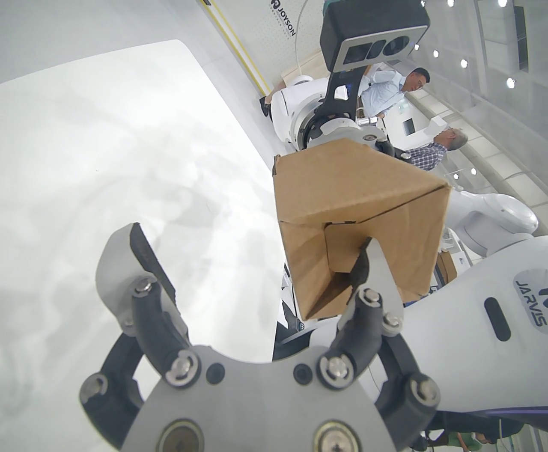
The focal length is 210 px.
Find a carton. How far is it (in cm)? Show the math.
Position in the image: (360, 191)
Edge pixels: (282, 238), (447, 205)
Size in the image = sqrt((447 - 282)**2 + (238 - 205)**2) = 168 px
True size ~ 8.0 cm
Depth = focal length * true size / size in the image = 210 * 8.0 / 168 = 10.0 cm
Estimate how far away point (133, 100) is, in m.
0.330
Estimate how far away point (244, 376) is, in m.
0.055
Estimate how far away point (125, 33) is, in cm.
110.9
